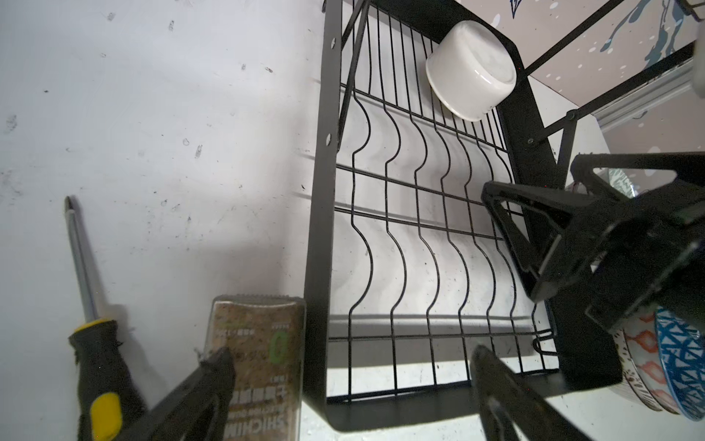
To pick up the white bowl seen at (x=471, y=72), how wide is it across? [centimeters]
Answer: 9.8 cm
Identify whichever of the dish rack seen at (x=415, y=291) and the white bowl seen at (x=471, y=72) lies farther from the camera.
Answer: The white bowl
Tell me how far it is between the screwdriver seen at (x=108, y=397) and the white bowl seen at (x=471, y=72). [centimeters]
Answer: 37.7 cm
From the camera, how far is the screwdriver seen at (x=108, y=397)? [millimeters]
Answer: 121 mm
